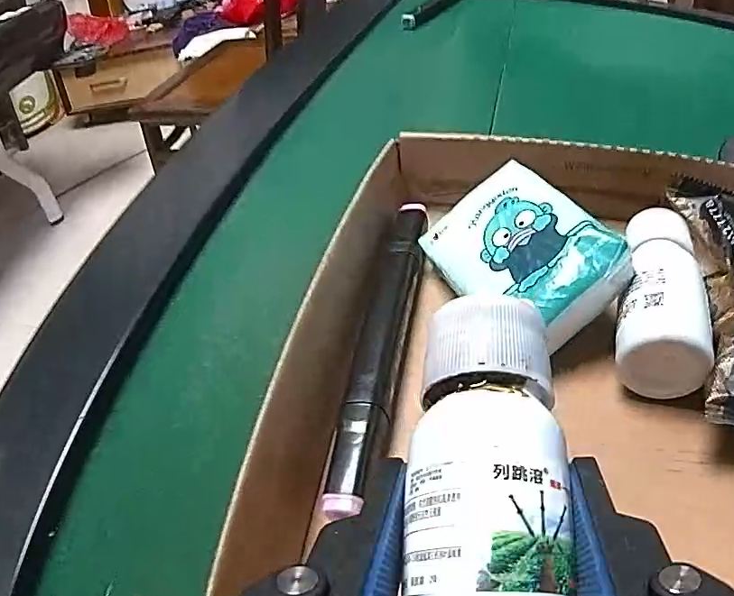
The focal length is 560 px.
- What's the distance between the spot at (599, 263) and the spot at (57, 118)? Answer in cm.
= 300.9
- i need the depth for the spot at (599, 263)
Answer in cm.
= 17.5
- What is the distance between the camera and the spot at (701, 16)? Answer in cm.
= 51.8
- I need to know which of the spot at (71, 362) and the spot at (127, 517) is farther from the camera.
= spot at (71, 362)
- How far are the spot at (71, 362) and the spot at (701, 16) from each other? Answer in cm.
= 70.3
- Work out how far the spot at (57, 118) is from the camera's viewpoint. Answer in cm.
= 246.2
